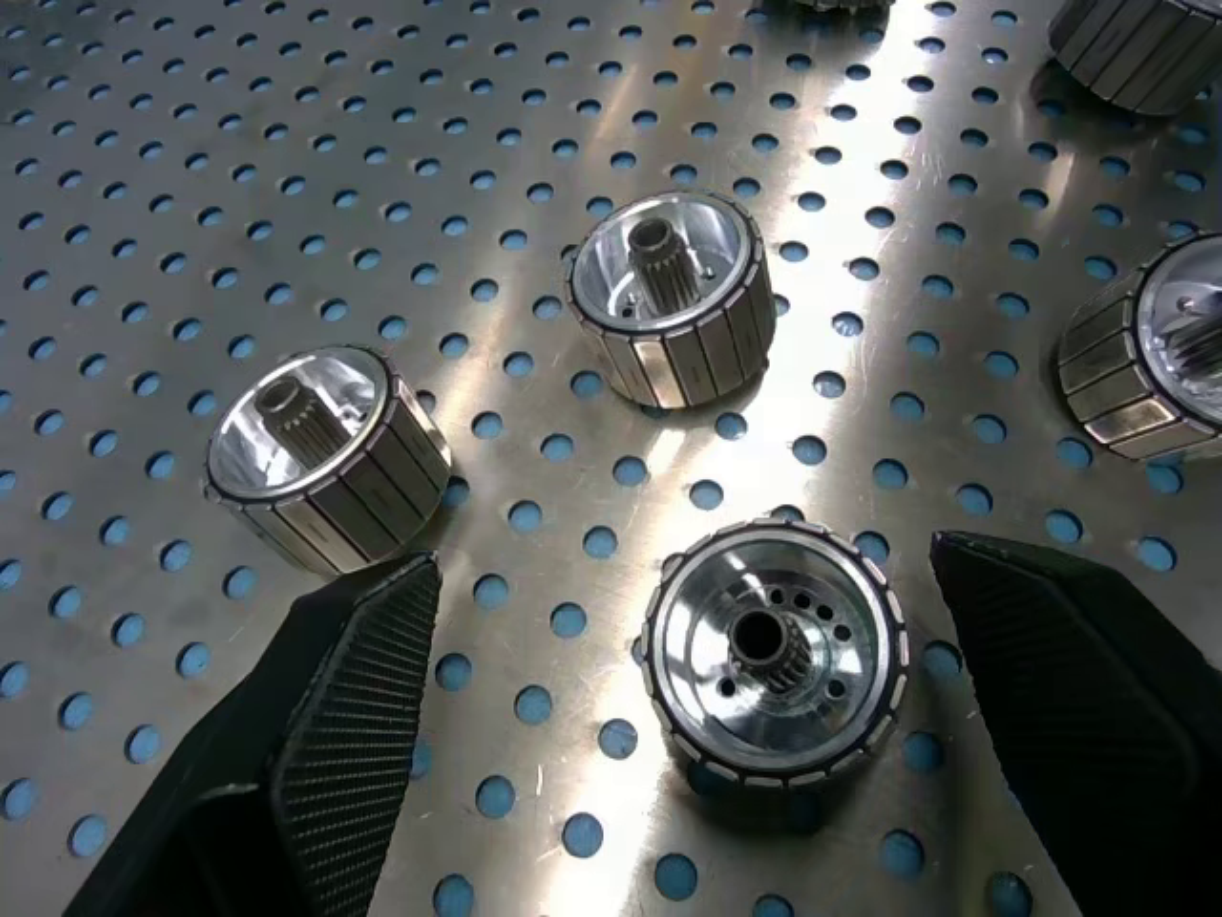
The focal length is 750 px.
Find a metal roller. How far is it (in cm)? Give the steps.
Position in the image: (329, 457)
Opposite edges: (270, 540), (396, 374)
Apparent size = sqrt((396 - 270)^2 + (540 - 374)^2) = 208 px
Real size ≈ 3.4 cm
Distance = focal length * real size / apparent size = 750 * 3.4 / 208 = 12.3 cm
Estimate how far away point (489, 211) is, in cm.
17.3
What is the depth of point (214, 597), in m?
0.136
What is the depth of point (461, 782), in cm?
11.8
